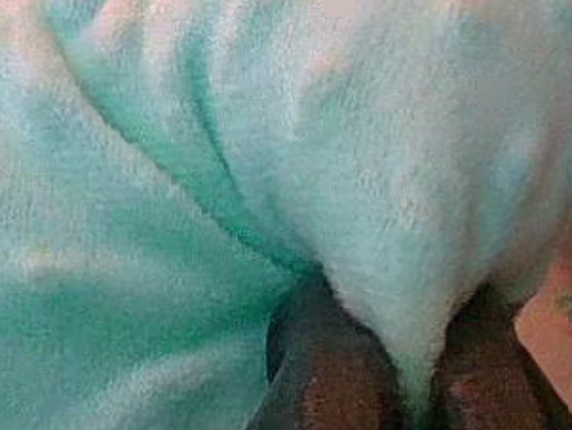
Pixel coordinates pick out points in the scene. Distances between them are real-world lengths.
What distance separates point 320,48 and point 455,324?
3.6cm

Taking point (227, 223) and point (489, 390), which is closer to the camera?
point (489, 390)

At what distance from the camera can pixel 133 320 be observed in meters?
0.098

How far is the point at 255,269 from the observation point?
0.322 ft

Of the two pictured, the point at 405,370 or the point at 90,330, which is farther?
the point at 90,330

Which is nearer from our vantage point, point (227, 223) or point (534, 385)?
point (534, 385)

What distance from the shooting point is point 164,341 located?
99mm

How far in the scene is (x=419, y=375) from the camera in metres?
0.074

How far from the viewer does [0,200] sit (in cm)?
10.1

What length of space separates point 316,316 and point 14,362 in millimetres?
39

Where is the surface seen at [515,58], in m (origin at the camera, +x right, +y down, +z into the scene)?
(0.027, -0.018, 0.089)

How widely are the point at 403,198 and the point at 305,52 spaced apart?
0.024 meters

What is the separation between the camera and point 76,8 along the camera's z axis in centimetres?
11.8

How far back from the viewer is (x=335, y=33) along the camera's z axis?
91 millimetres

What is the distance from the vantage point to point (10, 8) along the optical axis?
0.397ft

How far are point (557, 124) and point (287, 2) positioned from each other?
3.6cm

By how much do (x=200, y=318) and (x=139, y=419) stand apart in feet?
0.048

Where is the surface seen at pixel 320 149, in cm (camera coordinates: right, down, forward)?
(0.4, -0.7, 8.7)

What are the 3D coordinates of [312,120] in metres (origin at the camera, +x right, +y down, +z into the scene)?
(0.003, -0.010, 0.087)

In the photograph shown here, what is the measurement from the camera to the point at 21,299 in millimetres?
95

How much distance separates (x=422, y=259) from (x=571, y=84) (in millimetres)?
35
